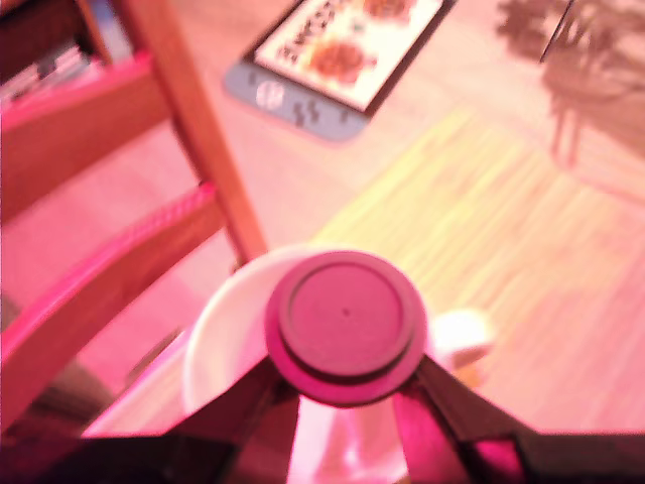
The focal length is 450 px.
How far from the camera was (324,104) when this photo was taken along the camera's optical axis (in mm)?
1268

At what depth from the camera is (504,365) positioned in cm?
22.2

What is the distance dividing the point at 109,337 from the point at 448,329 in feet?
3.17

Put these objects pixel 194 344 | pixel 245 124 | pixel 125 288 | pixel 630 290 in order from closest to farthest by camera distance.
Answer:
pixel 194 344, pixel 630 290, pixel 125 288, pixel 245 124

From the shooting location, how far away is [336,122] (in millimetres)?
1239

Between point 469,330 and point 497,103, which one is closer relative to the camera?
point 469,330

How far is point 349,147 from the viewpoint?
3.955 ft

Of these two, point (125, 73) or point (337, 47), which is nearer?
point (125, 73)

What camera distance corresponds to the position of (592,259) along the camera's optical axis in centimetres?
25.1

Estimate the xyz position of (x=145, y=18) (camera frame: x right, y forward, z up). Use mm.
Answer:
(-109, 276, 137)

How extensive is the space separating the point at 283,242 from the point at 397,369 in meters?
0.98

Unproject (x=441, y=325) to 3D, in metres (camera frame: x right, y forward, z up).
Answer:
(0.041, 0.161, -0.028)

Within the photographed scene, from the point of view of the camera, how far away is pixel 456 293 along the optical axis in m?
0.24

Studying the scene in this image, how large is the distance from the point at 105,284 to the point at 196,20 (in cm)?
129.3

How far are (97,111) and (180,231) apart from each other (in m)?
0.13

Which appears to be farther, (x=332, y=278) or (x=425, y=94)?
(x=425, y=94)

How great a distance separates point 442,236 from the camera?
256 mm

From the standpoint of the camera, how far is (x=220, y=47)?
53.59 inches

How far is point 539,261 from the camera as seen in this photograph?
25.0 cm

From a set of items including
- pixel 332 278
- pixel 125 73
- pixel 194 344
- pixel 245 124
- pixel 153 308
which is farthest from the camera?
pixel 245 124

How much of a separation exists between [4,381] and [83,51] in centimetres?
96.9

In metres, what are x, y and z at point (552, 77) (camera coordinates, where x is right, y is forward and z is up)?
(0.676, 1.364, 0.504)

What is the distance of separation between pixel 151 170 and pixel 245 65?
425 millimetres
